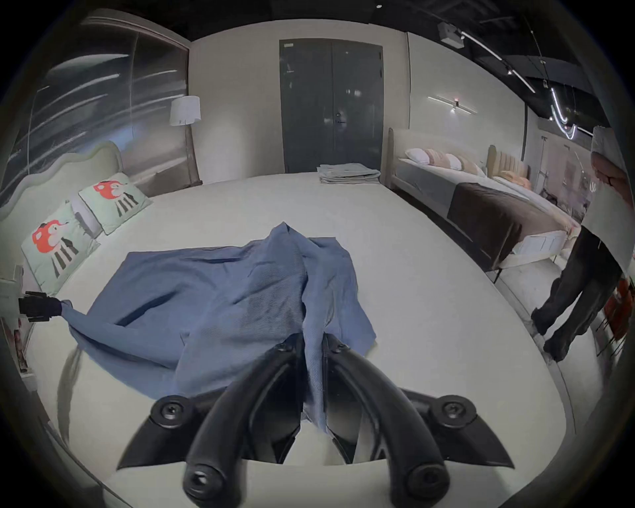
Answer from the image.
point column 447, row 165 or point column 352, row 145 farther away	point column 352, row 145
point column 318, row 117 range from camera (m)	2.12
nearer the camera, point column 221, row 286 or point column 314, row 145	point column 221, row 286
